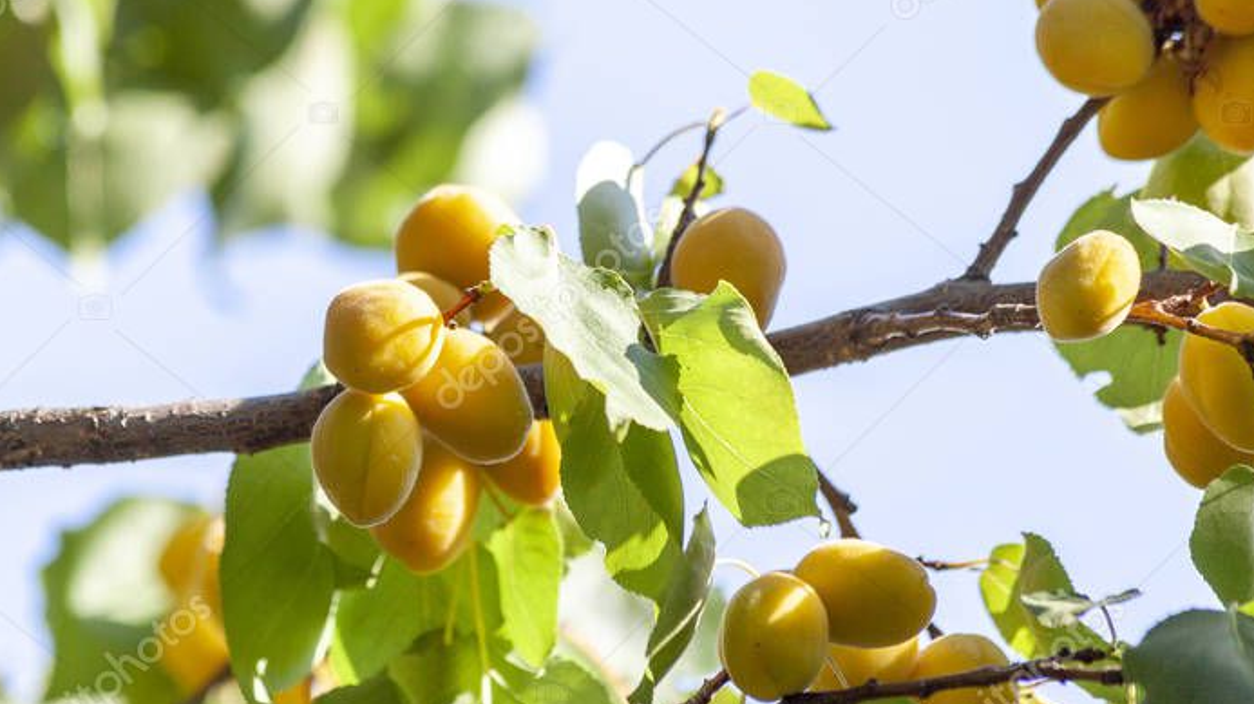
> What does the cluster of apricots located at (429,390) measure lengthwise in centimeters? A rough figure will do. Answer in JSON.
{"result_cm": 10}
> distance from camera to the cluster of apricots located at (429,390) in centimeters? A rough figure will do. Answer in JSON.
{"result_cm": 78}
